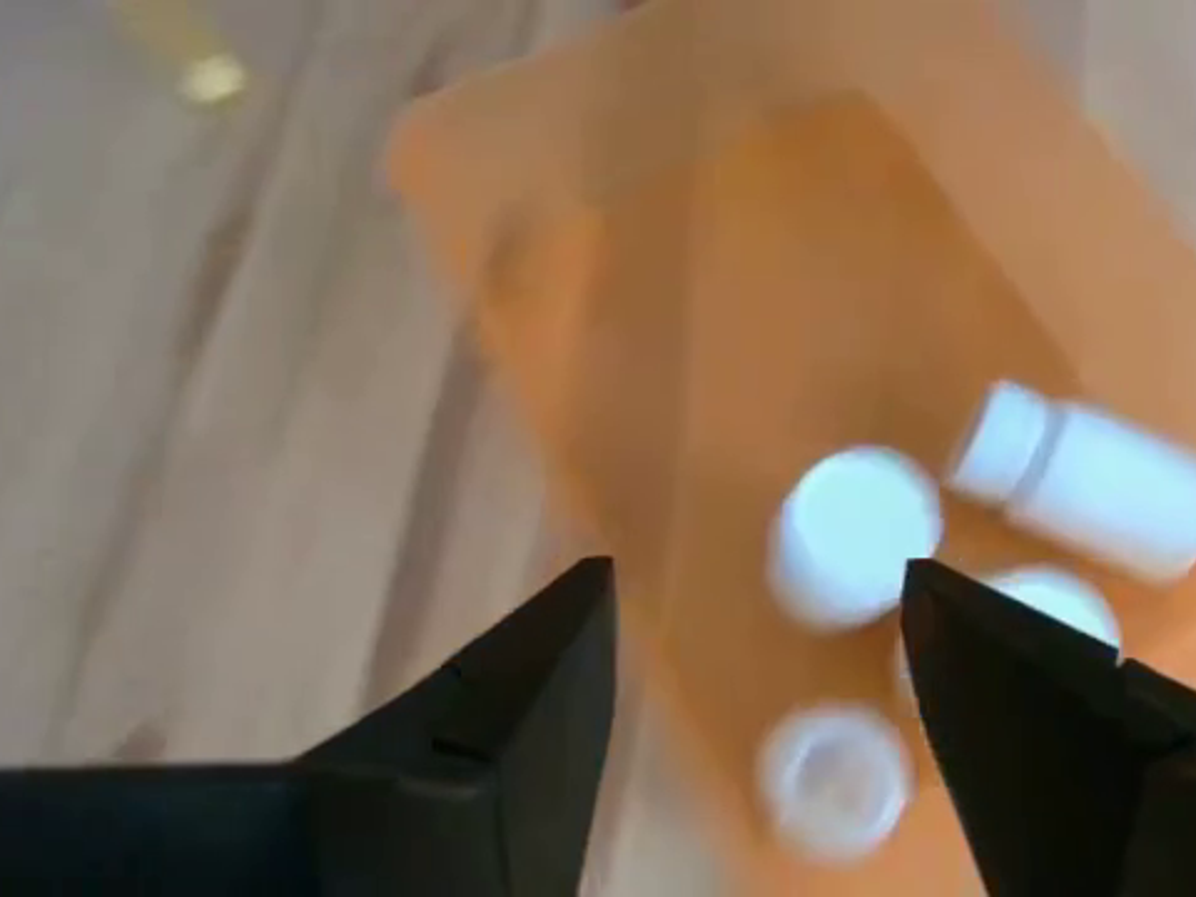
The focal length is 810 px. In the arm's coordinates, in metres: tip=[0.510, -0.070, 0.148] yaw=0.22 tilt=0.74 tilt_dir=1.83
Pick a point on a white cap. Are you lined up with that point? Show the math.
White cap: at (833, 761)
Going straight down, the gripper lands at: (746, 691)
Gap right in the image ≈ 0.019 m
Gap up in the image ≈ -0.021 m
Image right, in the arm's axes = (cos(yaw), sin(yaw)) = (cos(0.22), sin(0.22)) = (0.976, 0.218)
Image up, in the arm's axes = (-sin(yaw), cos(yaw)) = (-0.218, 0.976)
Move = gap right * image right + gap up * image up = 0.019 * (0.976, 0.218) + (-0.021) * (-0.218, 0.976) = (0.023, -0.016) m
Goal = tip + move = (0.510, -0.070) + (0.023, -0.016) = (0.533, -0.086) m
Distance to move = sqrt(0.023^2 + (-0.016)^2) = 0.028 m
Lined up (within 0.02 m)? 0.028 >= 0.02, so no
